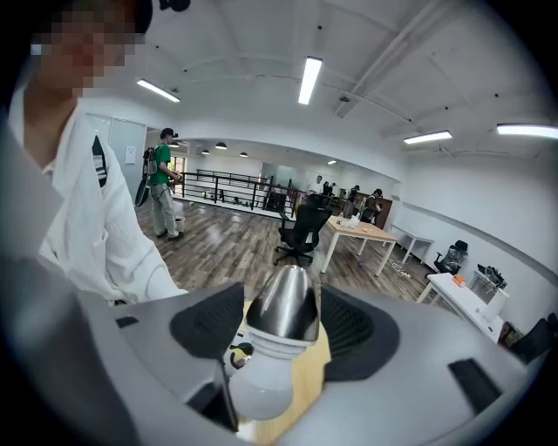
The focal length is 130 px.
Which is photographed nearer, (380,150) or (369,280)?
(369,280)

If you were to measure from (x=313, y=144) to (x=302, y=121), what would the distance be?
28.09 inches

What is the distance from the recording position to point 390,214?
13.147ft

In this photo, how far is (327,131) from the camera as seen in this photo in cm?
323.5

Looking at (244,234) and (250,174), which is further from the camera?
(250,174)

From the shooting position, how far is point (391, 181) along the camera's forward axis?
3.97 meters

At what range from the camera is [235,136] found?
3309mm

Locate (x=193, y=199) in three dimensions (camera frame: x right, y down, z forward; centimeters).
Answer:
(-298.2, -68.8, 408.5)

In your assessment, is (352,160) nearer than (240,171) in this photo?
Yes

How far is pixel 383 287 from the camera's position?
166.0 centimetres

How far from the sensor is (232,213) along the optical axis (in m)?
3.71

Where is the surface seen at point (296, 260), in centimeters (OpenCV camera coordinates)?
(26.4, 67.2, 207.7)

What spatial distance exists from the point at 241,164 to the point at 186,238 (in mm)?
3786

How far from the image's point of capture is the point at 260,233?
2.87 metres

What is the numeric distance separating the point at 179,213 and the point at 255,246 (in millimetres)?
2337

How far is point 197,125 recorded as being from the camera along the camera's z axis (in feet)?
10.30

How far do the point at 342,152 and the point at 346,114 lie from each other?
116.0 cm
